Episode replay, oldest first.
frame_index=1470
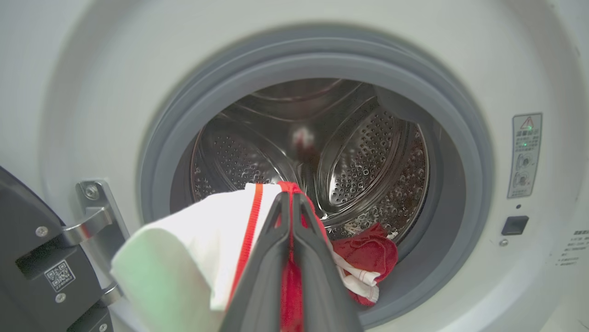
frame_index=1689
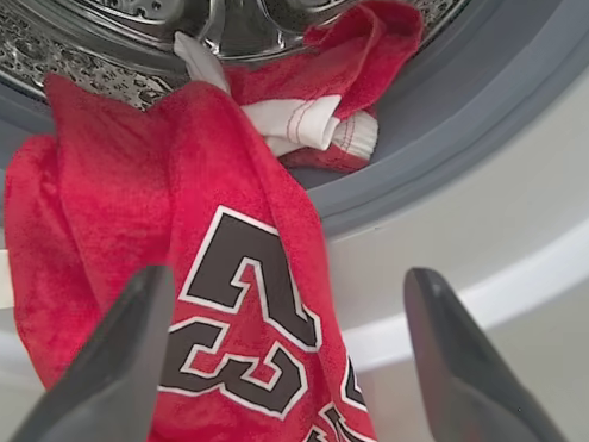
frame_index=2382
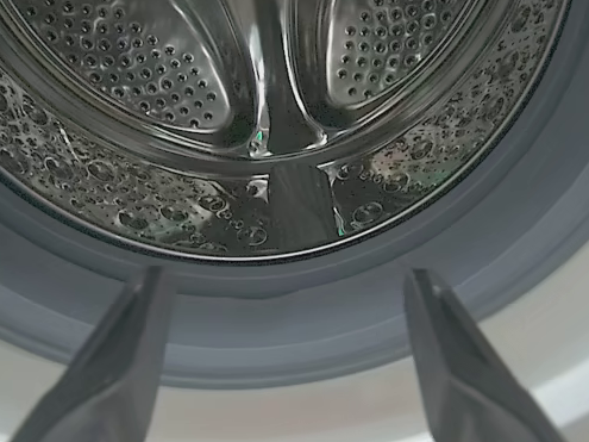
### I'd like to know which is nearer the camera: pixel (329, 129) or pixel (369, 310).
pixel (369, 310)

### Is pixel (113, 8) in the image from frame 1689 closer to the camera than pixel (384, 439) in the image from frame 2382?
no

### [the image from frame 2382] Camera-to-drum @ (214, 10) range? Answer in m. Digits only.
0.497

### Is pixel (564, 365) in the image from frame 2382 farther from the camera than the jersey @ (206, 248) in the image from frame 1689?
yes

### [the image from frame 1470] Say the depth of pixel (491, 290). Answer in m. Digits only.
0.228

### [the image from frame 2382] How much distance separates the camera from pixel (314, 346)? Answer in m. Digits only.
0.255

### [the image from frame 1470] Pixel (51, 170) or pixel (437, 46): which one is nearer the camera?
pixel (437, 46)

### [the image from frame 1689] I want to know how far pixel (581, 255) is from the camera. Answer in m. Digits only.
0.250

